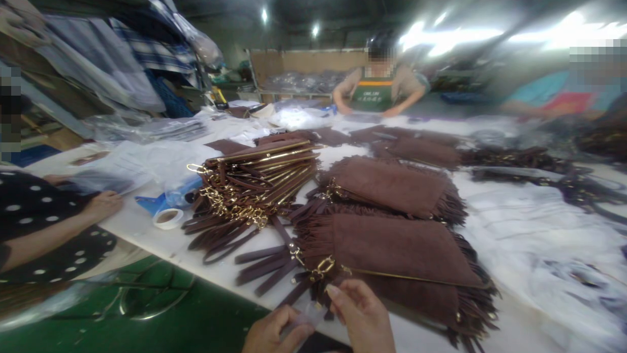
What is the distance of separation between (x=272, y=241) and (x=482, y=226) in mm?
564

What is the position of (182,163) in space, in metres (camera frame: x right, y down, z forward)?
(-0.442, -0.058, 0.518)

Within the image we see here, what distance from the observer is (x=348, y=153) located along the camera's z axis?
34.41 inches

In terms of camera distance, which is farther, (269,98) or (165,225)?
(269,98)

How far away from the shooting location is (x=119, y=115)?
2.868 feet

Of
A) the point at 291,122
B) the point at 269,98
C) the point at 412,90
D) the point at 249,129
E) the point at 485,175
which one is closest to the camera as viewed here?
the point at 485,175

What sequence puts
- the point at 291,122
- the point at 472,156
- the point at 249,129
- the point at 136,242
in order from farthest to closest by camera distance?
the point at 249,129
the point at 291,122
the point at 472,156
the point at 136,242

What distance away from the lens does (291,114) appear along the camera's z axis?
41.16 inches

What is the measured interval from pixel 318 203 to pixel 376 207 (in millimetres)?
181

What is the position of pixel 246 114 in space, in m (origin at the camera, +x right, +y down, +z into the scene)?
(-0.549, -0.670, 1.289)

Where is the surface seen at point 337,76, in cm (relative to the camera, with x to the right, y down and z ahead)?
(30.2, -167.5, 204.0)

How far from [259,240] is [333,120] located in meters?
1.158

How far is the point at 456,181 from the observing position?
2.293 feet

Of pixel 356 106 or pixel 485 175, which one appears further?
pixel 356 106

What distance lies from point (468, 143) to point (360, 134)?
1.897 feet

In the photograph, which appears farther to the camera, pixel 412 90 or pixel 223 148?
pixel 412 90

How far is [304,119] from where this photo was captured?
3.402 feet

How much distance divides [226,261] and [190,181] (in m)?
0.367

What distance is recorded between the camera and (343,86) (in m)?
1.411

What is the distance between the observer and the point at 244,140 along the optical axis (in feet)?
3.268

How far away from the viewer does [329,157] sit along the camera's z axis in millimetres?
828

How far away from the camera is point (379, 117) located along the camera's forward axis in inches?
51.67

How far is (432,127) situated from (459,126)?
7.90 inches
